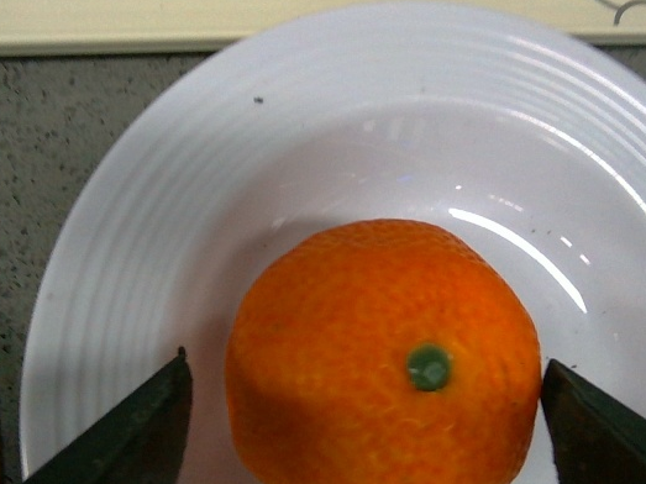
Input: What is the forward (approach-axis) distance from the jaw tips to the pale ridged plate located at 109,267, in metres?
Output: 0.026
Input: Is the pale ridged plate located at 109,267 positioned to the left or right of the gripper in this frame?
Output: left
